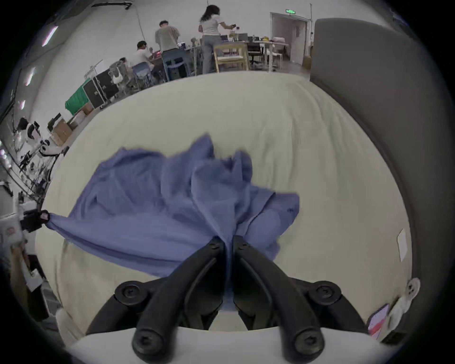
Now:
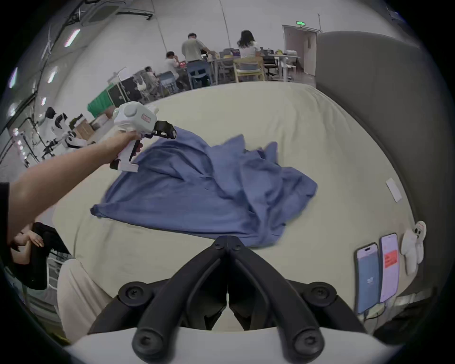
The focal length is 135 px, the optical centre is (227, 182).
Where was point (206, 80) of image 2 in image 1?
[183, 69]
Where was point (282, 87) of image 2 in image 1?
[267, 78]
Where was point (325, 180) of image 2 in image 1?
[327, 270]
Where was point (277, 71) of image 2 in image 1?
[262, 59]
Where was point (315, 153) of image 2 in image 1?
[320, 216]
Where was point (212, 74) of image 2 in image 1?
[190, 62]
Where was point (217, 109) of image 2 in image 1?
[176, 116]
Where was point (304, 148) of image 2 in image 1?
[305, 205]
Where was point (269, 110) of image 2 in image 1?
[250, 118]
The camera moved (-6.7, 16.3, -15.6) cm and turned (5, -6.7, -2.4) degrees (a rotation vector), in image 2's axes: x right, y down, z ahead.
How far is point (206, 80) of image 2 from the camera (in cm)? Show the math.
Match in image 1: (183, 69)
Lens distortion: too large to triangulate
Estimated depth ≈ 255.2 cm
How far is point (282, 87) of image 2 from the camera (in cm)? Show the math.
Match in image 1: (267, 78)
Lens distortion: too large to triangulate
Estimated depth ≈ 77.6 cm
